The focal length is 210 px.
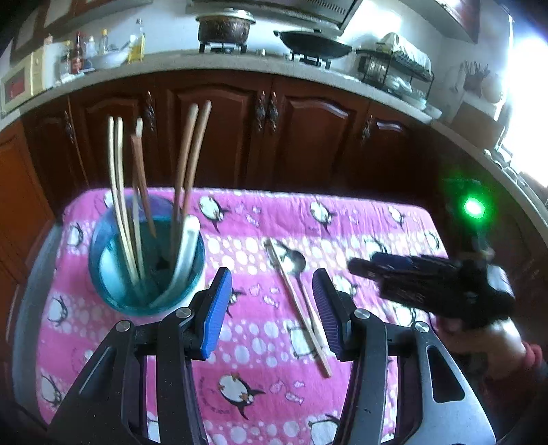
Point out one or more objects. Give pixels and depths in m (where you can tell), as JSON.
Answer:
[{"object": "pink penguin cloth", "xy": [360, 219], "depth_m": 0.391}, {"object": "loose wooden chopstick", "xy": [301, 312], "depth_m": 0.274}, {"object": "wok", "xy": [313, 42]}, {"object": "dish rack", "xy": [393, 68], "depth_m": 0.812}, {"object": "pot", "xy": [224, 29]}, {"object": "metal spoon", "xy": [296, 262], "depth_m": 0.337}]

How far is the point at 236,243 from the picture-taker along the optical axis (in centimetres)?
34.2

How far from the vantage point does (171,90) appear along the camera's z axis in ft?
1.78

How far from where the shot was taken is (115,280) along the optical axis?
172 millimetres

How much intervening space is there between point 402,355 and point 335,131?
83.7 centimetres

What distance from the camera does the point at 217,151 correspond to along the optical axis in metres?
0.75

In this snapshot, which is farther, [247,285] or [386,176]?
[386,176]

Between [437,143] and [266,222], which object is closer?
[266,222]

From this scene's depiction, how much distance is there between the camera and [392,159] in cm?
88.3

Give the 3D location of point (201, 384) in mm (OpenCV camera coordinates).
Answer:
(-81, 187, 183)

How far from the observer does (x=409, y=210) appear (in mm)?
433

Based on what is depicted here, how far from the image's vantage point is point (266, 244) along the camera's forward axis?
1.150 feet

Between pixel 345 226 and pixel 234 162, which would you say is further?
pixel 234 162

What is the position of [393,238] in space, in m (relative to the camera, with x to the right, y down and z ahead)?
(0.260, 0.032, 0.394)

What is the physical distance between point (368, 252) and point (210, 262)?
0.935 ft

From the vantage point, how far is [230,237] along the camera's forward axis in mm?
343

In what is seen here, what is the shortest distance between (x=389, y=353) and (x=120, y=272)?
0.25 metres

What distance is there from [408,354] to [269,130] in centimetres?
77.3
